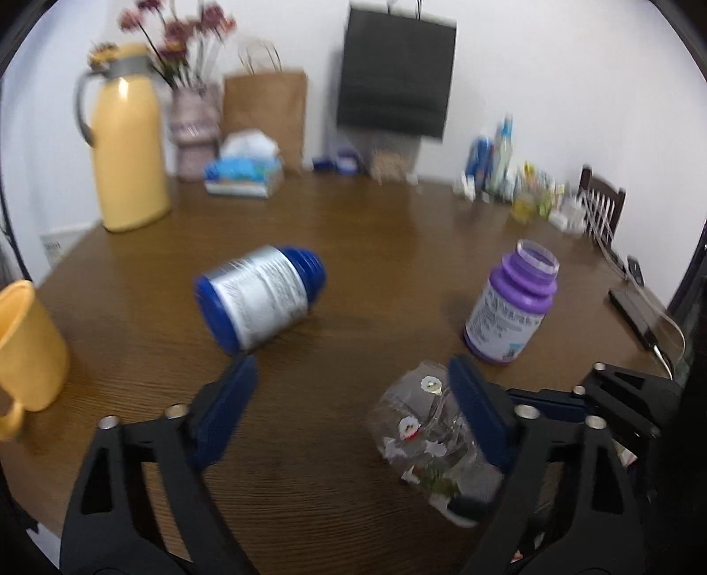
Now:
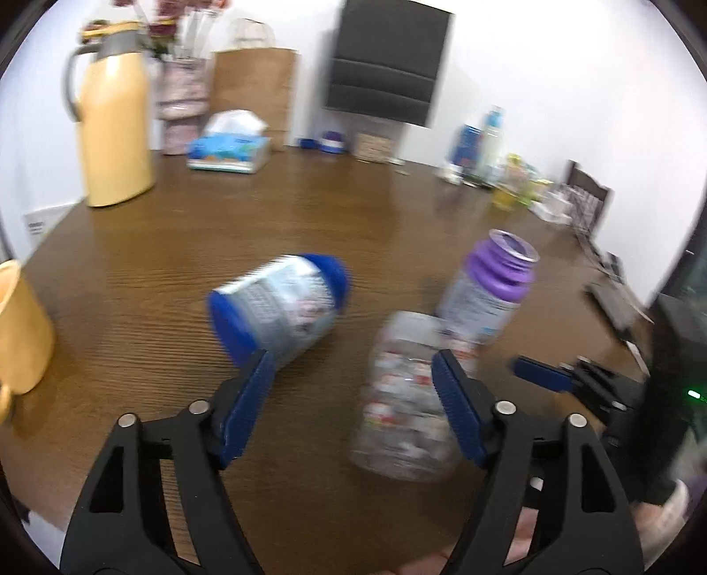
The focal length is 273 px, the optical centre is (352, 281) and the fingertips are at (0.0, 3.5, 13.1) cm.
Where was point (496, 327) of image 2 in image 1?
[520, 342]
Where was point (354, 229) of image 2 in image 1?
[372, 249]
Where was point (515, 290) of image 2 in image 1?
[538, 302]
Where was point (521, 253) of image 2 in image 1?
[544, 262]
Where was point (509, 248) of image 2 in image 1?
[532, 259]
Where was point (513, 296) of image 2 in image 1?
[537, 308]
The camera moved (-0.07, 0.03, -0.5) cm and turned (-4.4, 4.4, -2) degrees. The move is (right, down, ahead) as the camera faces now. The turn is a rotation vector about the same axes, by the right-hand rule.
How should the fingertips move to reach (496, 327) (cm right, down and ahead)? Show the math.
In image 1: (520, 342)
Lens distortion: too large to triangulate
Estimated depth ~ 21.4 cm
Right of the camera ~ 12.7 cm
Down from the camera ~ 4.1 cm
Offset = (right, down, depth) - fingertips = (12.7, 4.1, 21.4) - (0.0, 3.5, 13.1) = (12.7, 0.6, 8.3) cm
Is that point where the fingertips would close? no
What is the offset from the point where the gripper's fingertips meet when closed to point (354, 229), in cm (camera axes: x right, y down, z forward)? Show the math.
In image 1: (372, 249)
Lens distortion: small
Corrected for the turn = (372, 249) rotated by (4.4, -4.4, 2) degrees = (353, 228)
Shift in x = 353 - 354 = -1 px, too small to triangulate
Estimated depth ~ 35.7 cm
Right of the camera ~ 0.3 cm
Down from the camera ~ -7.0 cm
Offset = (right, down, depth) - fingertips = (0.3, -7.0, 35.7) - (0.0, 3.5, 13.1) = (0.3, -10.5, 22.6) cm
Is that point where the fingertips would close? no
